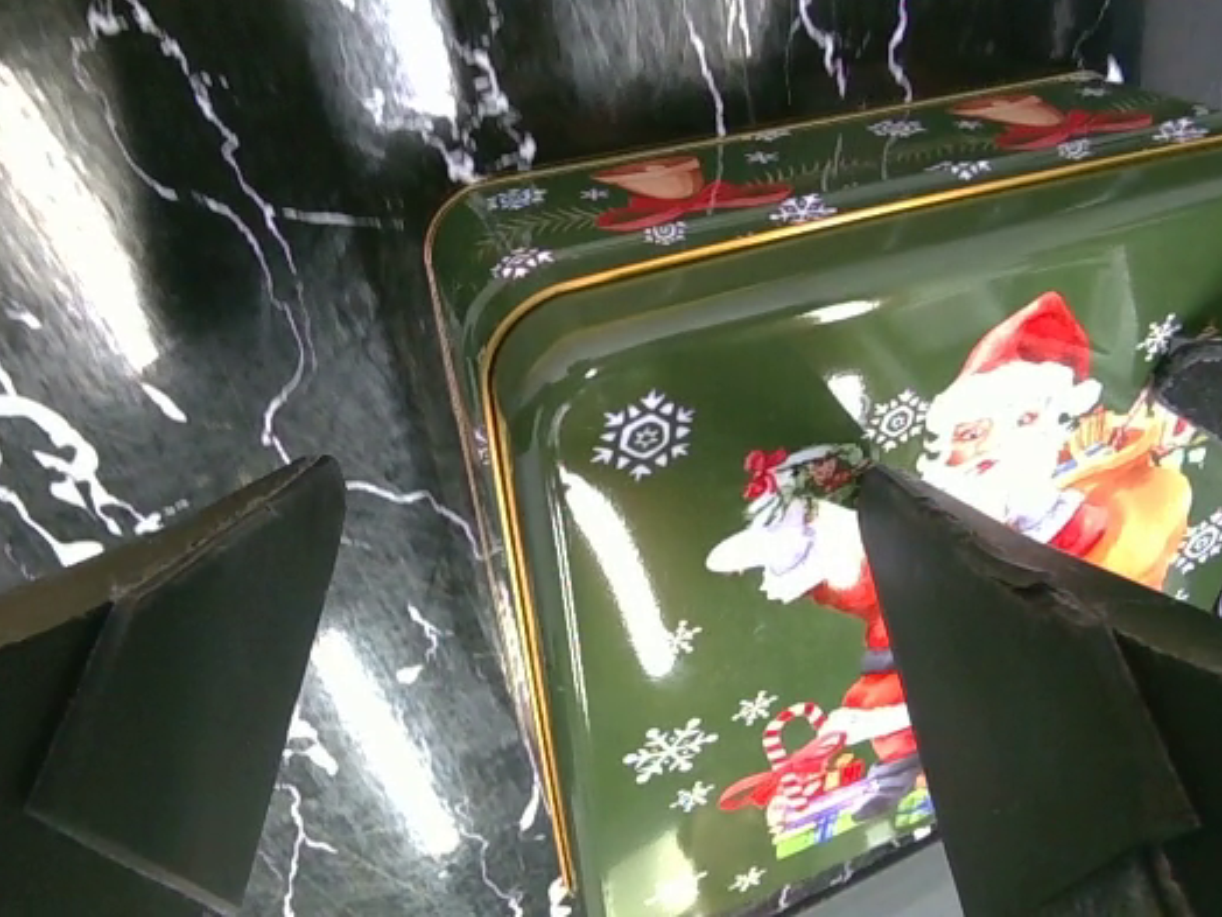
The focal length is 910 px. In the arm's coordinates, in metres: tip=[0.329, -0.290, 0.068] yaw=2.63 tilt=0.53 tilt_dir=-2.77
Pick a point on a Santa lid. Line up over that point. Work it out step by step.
Santa lid: pixel (1041, 334)
Going straight down, the gripper lands at: (600, 483)
Error right in the image ≈ 0.072 m
Error up in the image ≈ 0.023 m
Image right, in the arm's axes = (cos(yaw), sin(yaw)) = (cos(2.63), sin(2.63)) = (-0.872, 0.490)
Image up, in the arm's axes = (-sin(yaw), cos(yaw)) = (-0.490, -0.872)
Move = error right · image right + error up · image up = 0.072 · (-0.872, 0.490) + 0.023 · (-0.490, -0.872) = (-0.074, 0.015) m
Target = tip + move = (0.329, -0.290) + (-0.074, 0.015) = (0.255, -0.275) m
Distance to move = √((-0.074)² + 0.015²) = 0.076 m
Lined up before the move (within 0.02 m)? 0.076 ≥ 0.02, so no
